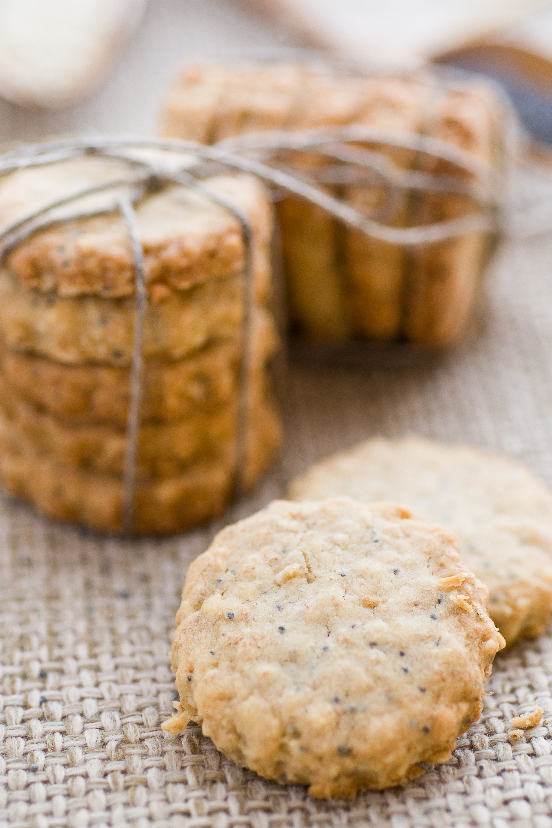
Which has the larger depth value, point (110, 603) or the cookie with poppy seeds at (331, 644)?
point (110, 603)
What's the camera's distance to point (50, 366)? No need to be exact.
roughly 0.25 m
What distance separates point (428, 675) from the camera? No need to be exact.
roughly 0.20 m
Let me know the depth of point (196, 388). No need to be exact.
roughly 0.26 m
